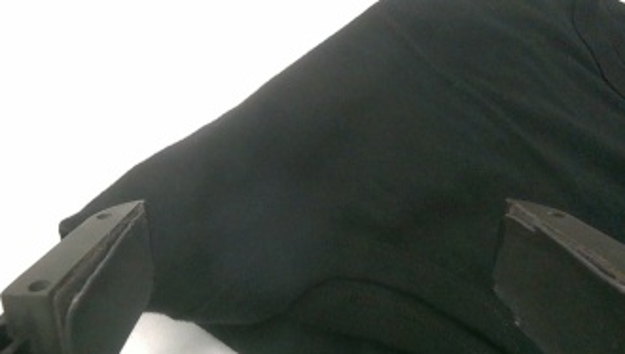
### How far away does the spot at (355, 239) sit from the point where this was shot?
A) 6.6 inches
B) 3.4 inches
A)

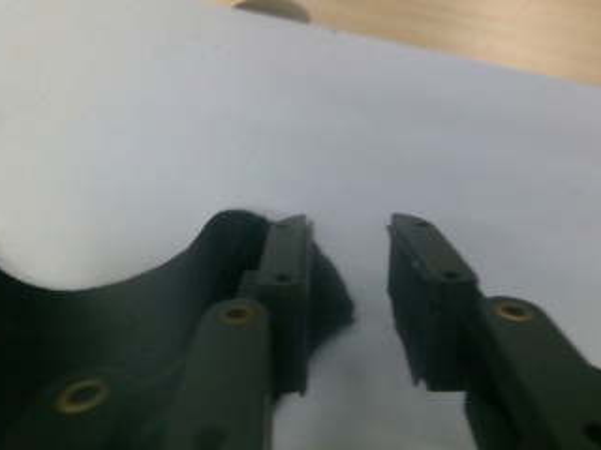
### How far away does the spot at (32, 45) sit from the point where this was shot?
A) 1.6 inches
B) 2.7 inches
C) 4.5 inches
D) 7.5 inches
D)

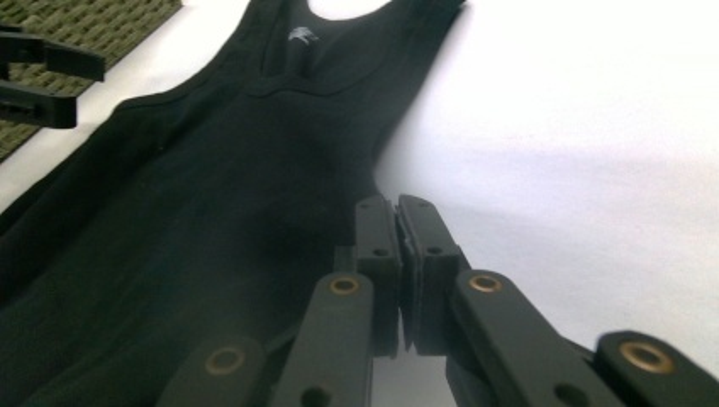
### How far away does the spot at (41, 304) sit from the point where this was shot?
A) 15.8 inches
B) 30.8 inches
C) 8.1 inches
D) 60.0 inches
C)

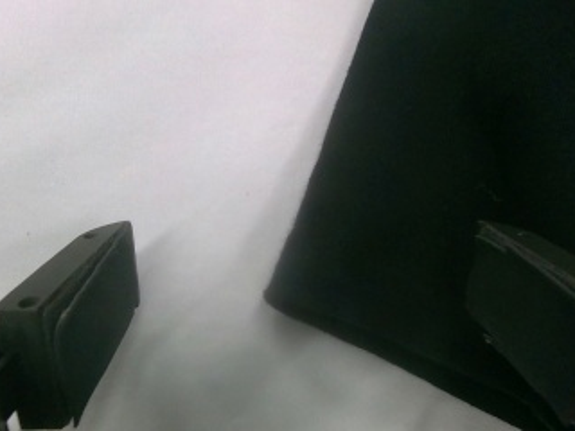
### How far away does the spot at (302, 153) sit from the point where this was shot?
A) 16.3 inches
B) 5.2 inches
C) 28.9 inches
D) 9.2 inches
B)

